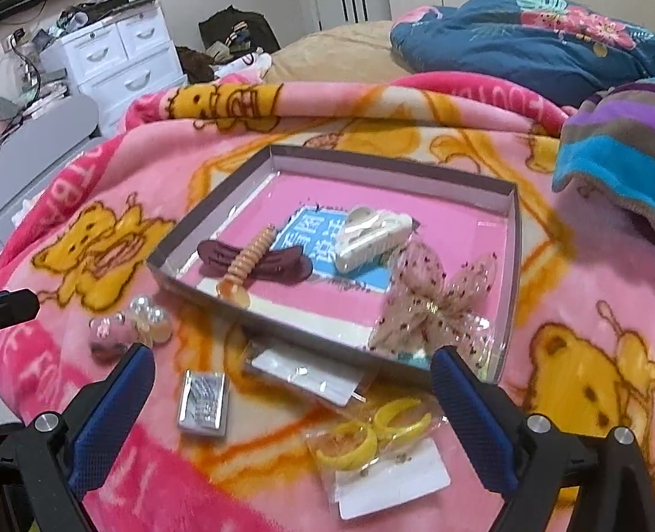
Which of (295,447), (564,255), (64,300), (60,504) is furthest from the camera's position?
(64,300)

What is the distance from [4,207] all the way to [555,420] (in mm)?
1396

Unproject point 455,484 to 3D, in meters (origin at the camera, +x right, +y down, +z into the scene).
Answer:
(0.083, 0.136, 0.178)

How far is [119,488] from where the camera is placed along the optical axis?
7.14 inches

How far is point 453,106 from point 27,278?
641 mm

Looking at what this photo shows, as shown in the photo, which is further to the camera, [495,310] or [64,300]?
[64,300]

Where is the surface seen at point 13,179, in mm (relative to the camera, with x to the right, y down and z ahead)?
(-1032, -283, 786)

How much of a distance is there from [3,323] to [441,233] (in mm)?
361

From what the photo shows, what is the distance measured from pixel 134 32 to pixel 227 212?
1.39 m

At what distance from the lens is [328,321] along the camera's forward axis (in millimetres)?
276

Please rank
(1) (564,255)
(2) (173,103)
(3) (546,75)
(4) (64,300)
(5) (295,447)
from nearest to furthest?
(5) (295,447), (1) (564,255), (4) (64,300), (3) (546,75), (2) (173,103)

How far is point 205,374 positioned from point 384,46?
1116 mm

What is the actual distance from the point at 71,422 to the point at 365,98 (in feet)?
1.69

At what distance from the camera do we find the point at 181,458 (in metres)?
0.20

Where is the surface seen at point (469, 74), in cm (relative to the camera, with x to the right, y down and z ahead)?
(23.7, -30.5, 47.3)

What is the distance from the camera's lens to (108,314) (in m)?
0.29

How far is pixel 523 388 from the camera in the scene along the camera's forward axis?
21.8 cm

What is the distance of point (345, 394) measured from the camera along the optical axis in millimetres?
214

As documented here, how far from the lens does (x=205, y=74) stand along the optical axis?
4.750 feet

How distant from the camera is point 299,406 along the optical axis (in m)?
0.23

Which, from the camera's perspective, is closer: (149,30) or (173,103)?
(173,103)

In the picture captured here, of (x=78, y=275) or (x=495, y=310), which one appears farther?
(x=78, y=275)

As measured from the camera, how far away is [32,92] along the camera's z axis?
0.84 metres
